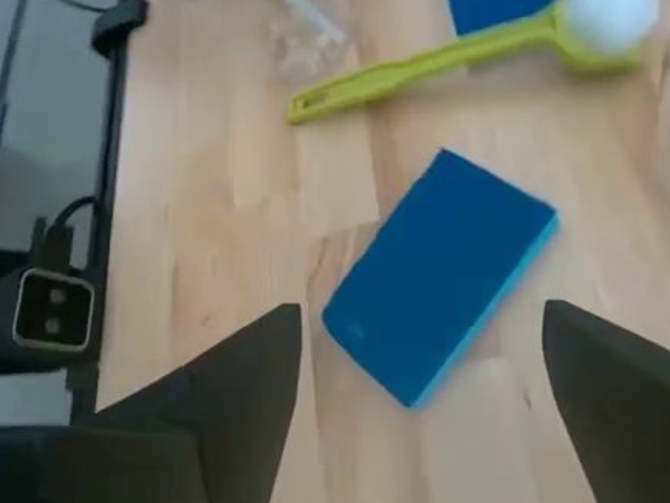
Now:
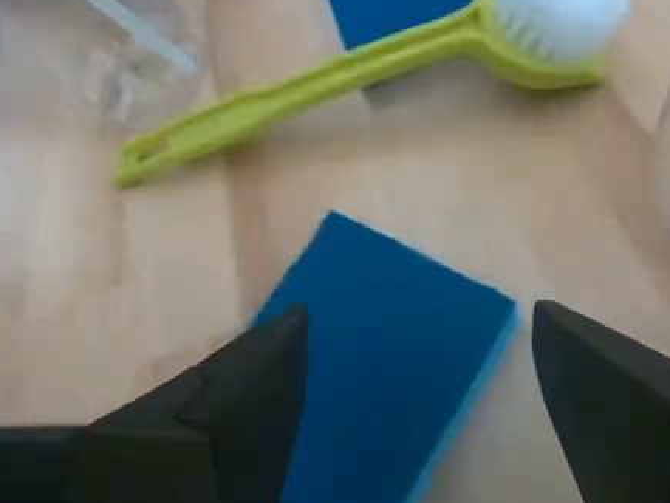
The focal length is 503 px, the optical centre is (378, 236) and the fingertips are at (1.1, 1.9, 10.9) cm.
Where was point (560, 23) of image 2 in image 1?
[608, 30]
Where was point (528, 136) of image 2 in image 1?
[581, 103]
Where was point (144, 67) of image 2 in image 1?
[305, 34]
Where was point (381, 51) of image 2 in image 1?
[484, 40]
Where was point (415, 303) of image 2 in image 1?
[493, 208]
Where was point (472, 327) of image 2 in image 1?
[525, 224]
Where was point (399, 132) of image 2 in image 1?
[491, 93]
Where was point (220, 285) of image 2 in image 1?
[365, 192]
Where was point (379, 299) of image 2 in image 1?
[471, 204]
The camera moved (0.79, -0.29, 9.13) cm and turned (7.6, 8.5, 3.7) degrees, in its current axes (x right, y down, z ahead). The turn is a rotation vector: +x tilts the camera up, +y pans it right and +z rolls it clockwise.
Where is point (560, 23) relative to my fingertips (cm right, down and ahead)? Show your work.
In image 1: (608, 30)
Lens distortion: small
With the camera's turn undone = (608, 30) rotated by (-7.6, -8.5, -3.7) degrees = (505, 102)
Parallax in y = 102 - 23 = 79 px
Pixels from centre = 102 - 236 = -134 px
Depth = (focal length * move down - pixels from centre * move ahead) / parallax = (503 * (-0.29) - (-134) * 9.13) / 79 = (-145.87 - (-1223.42)) / 79 = 1077.55 / 79 = 13.6 cm
Right of the camera = (x - centre x) * depth / focal length = (560 - 378) * 13.6 / 503 = 4.9 cm
Down from the camera = (y - centre y) * depth / focal length = (23 - 236) * 13.6 / 503 = -5.8 cm
From the fingertips = (right, down, depth) - fingertips = (4.9, -5.8, 13.6) - (1.1, 1.9, 10.9) = (3.8, -7.7, 2.7) cm
Would closing now pinch that exact spot? no
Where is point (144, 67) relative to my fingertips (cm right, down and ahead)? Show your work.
In image 1: (305, 34)
Lens distortion: small
With the camera's turn undone = (305, 34) rotated by (-7.6, -8.5, -3.7) degrees = (221, 110)
Parallax in x = 221 - 144 = 77 px
Pixels from centre = 221 - 378 = -157 px
Depth = (focal length * move right - pixels from centre * move ahead) / parallax = (503 * 0.79 - (-157) * 9.13) / 77 = (397.37 - (-1433.41)) / 77 = 1830.78 / 77 = 23.8 cm
Right of the camera ≈ -11.2 cm
Down from the camera ≈ -8.1 cm
From the fingertips = (right, down, depth) - fingertips = (-11.2, -8.1, 23.8) - (1.1, 1.9, 10.9) = (-12.3, -10.0, 12.9) cm
Would closing now pinch that exact spot? no
